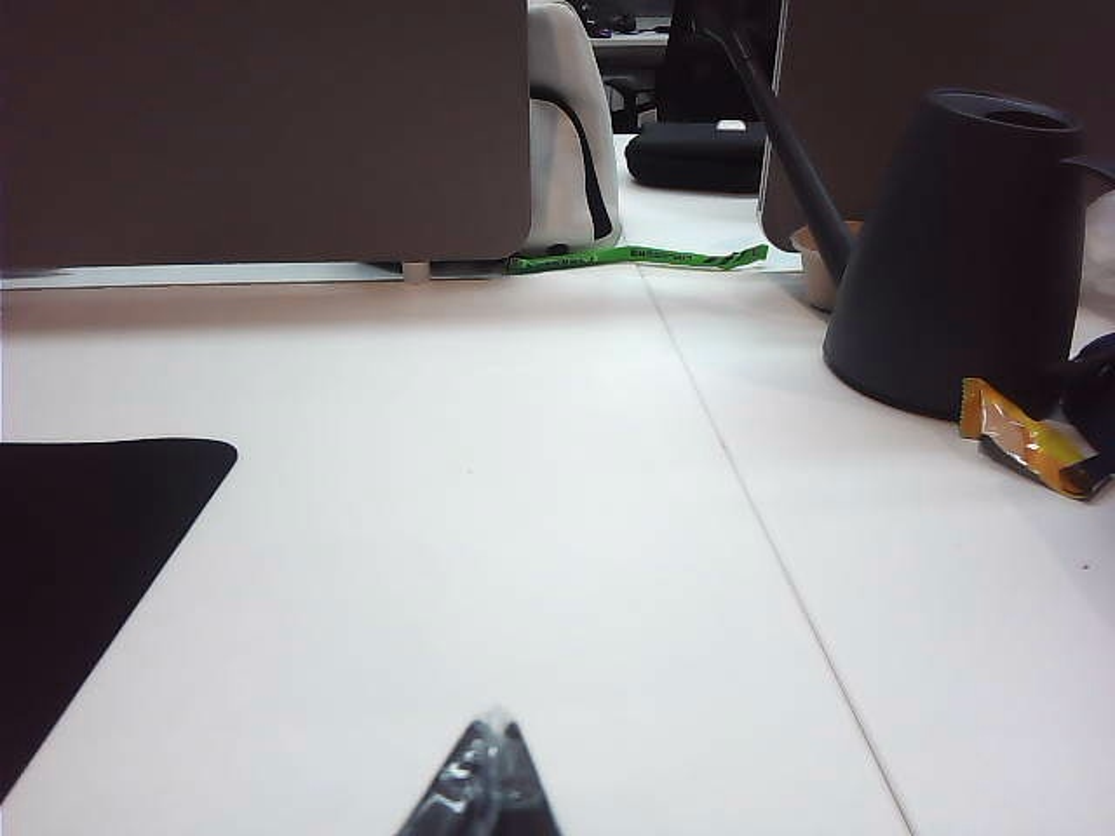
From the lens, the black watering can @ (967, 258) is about 44.6 centimeters away.
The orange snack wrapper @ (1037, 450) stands 2.4 centimeters high.
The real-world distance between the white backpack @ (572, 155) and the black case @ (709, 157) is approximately 32.6 centimeters.
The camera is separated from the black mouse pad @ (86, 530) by 37.6 centimeters.
